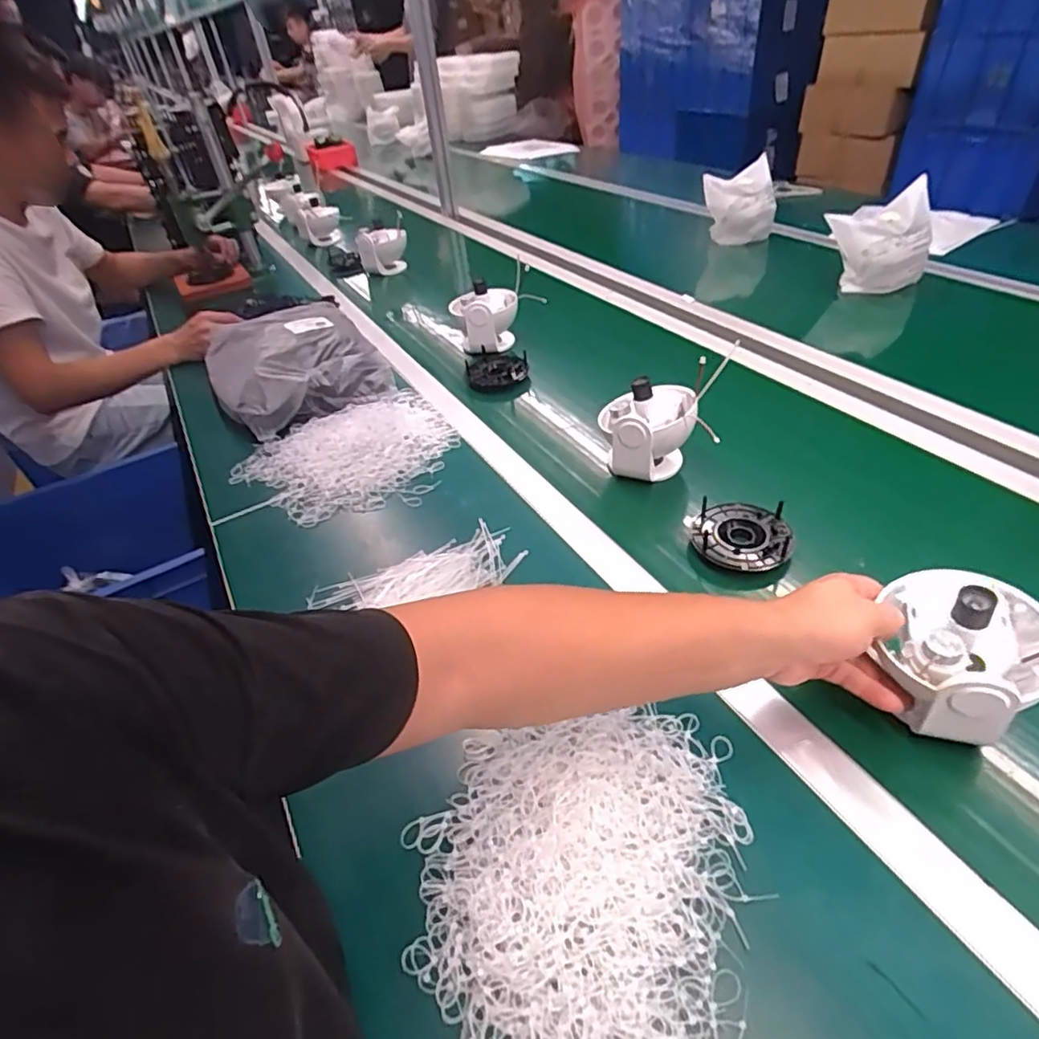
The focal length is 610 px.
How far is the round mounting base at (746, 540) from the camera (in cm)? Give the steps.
Opposite edges: (687, 534), (793, 534)
True size ≈ 11.2 cm
Apparent size = 793 - 687 = 106 px
Distance from the camera = focal length * true size / apparent size = 610 * 11.2 / 106 = 64.5 cm
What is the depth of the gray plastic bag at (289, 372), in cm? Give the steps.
Opposite edges: (219, 405), (373, 344)
True size ≈ 27.3 cm
Apparent size = sqrt((373 - 219)^2 + (405 - 344)^2) = 166 px
Distance from the camera = focal length * true size / apparent size = 610 * 27.3 / 166 = 100.3 cm
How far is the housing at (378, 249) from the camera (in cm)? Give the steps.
Opposite edges: (355, 242), (407, 242)
True size ≈ 12.5 cm
Apparent size = 407 - 355 = 52 px
Distance from the camera = focal length * true size / apparent size = 610 * 12.5 / 52 = 146.6 cm
